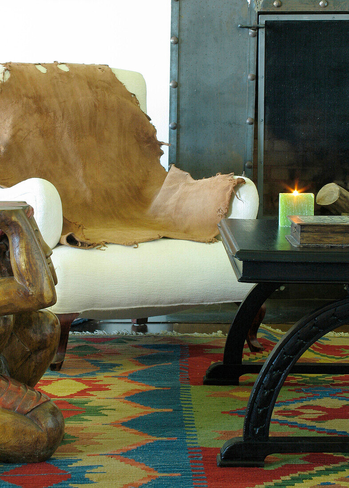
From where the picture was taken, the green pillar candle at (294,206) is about 6.8 feet away.
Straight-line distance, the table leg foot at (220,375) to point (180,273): 1.1 feet.
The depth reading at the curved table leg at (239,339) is 7.3 feet.
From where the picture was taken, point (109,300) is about 7.6 feet away.
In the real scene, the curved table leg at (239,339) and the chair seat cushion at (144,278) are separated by 1.1 feet, point to point.
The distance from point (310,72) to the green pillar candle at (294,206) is 5.0 feet.
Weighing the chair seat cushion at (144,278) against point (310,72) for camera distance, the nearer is the chair seat cushion at (144,278).
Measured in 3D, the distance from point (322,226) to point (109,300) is 2.7 feet.
